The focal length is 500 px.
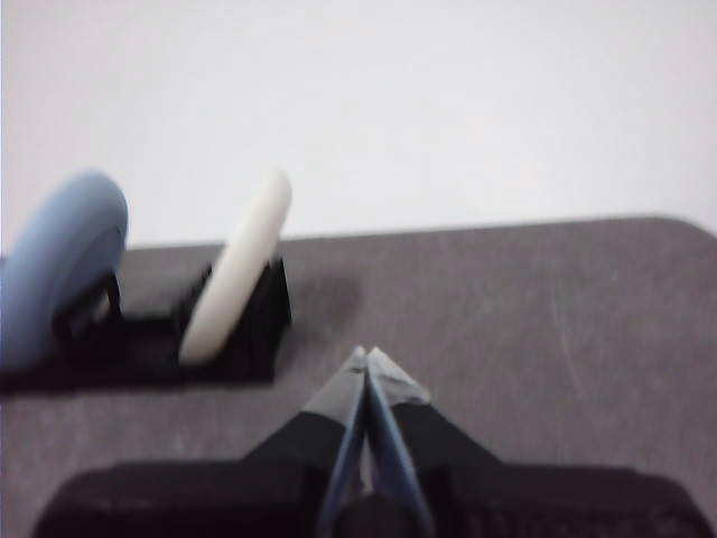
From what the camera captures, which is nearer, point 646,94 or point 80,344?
point 80,344

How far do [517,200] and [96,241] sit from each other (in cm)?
59.3

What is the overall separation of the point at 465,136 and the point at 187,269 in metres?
0.453

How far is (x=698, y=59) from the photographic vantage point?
704mm

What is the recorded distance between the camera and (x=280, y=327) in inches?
20.44

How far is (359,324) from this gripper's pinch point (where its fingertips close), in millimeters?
410

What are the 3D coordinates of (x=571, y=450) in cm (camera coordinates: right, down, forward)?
(14.2, 12.7, 35.4)

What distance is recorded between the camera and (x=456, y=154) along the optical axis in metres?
0.771

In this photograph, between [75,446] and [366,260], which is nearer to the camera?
[75,446]

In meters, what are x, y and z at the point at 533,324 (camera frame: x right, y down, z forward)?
(0.169, 0.058, 0.513)

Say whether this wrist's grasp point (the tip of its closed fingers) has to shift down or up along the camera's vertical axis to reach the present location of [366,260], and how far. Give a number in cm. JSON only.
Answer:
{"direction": "up", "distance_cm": 3.6}

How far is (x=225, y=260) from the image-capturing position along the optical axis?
1.218 ft

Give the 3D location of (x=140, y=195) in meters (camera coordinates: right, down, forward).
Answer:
(-0.363, -0.115, 0.812)

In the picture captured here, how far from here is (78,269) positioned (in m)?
0.445

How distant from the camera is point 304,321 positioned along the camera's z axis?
557 millimetres

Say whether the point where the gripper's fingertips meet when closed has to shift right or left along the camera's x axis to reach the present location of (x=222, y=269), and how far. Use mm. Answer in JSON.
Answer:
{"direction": "left", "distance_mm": 106}

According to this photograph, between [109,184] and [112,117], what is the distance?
1.179 ft

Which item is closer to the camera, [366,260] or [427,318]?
[427,318]

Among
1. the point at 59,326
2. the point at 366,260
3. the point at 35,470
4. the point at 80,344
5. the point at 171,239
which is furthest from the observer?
the point at 171,239

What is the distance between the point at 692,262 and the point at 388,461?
0.658 m

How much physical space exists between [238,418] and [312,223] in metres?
0.457

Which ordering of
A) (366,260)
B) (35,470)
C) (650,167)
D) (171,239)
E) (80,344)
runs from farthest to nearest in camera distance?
(171,239) > (650,167) > (366,260) > (80,344) > (35,470)

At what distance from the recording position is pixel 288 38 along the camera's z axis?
0.715 meters

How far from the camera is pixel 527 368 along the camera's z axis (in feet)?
1.464

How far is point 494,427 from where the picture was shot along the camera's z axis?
1.243 ft

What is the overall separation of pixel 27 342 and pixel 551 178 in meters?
0.700

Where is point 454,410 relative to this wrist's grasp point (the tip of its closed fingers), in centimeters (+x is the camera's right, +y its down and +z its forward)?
(6.9, 8.7, 26.6)
